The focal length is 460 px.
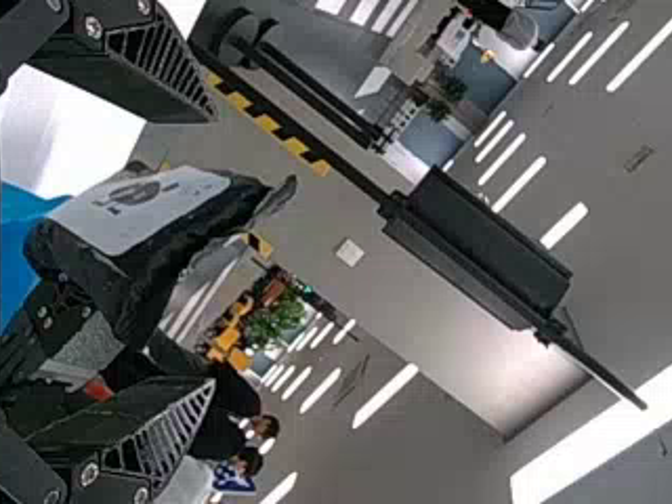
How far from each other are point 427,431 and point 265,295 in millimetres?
5352

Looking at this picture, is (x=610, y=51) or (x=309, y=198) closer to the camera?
(x=309, y=198)

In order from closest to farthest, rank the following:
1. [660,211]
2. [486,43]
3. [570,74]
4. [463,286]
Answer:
[463,286] → [660,211] → [570,74] → [486,43]

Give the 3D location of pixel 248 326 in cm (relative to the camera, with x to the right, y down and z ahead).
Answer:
(-164.9, 143.4, 894.3)

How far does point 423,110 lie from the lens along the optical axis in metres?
10.771

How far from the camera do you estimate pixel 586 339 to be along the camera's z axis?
2.693 m

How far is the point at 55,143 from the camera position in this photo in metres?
0.486

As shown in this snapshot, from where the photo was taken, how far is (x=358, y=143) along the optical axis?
233.5 cm

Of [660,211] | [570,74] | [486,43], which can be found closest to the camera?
[660,211]

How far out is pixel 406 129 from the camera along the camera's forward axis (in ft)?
36.278

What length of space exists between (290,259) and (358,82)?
11.816 ft

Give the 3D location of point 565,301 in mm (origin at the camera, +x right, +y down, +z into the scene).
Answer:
(1683, 364, 3177)

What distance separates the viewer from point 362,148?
7.632 ft

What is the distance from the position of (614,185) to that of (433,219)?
286.1cm

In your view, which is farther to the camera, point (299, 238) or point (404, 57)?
point (404, 57)

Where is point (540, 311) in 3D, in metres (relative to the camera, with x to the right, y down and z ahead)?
(0.767, 0.225, 1.637)

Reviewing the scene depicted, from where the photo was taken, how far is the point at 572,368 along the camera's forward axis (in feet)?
7.829

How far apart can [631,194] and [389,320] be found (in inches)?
90.64

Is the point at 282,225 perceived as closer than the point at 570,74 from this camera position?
Yes

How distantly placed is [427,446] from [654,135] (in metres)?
3.201

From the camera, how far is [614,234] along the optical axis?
3170mm

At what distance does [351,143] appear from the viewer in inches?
100.02

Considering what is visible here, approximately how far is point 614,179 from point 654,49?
2.431 m
